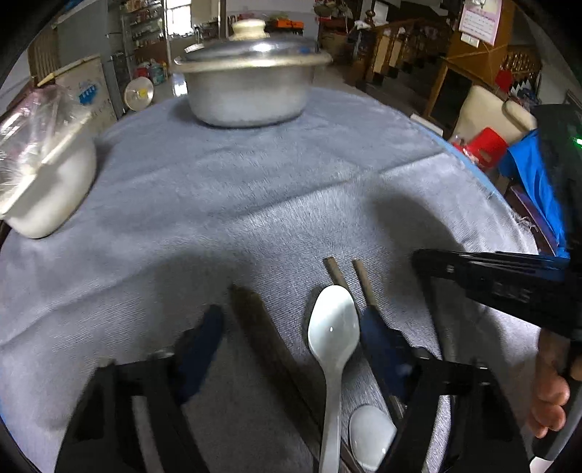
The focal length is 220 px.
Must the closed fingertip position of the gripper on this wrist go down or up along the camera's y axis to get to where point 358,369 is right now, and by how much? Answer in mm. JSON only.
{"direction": "down", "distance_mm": 37}

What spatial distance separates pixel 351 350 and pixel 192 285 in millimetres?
108

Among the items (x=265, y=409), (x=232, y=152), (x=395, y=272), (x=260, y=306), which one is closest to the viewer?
(x=265, y=409)

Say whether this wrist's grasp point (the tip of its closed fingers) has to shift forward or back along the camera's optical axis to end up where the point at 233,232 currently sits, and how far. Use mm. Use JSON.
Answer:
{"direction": "forward", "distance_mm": 31}

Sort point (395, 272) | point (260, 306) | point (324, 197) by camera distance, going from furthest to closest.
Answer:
point (324, 197) > point (395, 272) > point (260, 306)

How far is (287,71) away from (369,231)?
7.70 inches

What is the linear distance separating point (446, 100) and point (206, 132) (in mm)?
2211

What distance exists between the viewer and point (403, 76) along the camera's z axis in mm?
1922

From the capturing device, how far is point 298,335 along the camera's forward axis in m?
0.13

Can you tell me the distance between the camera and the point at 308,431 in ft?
0.31

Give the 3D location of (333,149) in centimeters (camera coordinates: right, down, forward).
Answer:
(4.8, -11.4, 23.2)

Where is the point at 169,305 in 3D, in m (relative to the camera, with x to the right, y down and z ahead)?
(-0.079, 0.036, 0.128)

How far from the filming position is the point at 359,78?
7.207 feet

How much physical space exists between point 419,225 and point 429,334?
10.0cm

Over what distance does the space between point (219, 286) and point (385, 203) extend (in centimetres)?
16.0

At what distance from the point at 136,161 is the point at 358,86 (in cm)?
307.3

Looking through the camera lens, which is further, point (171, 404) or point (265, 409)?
point (265, 409)

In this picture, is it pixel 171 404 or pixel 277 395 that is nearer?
pixel 171 404

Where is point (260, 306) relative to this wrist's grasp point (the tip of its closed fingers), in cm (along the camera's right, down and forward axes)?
(-1.8, 0.0, 0.3)

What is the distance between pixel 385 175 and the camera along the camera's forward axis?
0.22 meters

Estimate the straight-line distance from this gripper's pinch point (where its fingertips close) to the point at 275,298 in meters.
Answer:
0.01

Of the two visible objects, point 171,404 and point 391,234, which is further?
point 391,234

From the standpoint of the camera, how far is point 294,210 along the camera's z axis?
0.18 meters

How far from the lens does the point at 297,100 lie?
24.4 centimetres

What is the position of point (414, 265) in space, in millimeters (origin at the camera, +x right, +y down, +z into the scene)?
(96, 12, 154)

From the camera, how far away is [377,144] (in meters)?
0.26

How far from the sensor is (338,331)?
12.1 cm
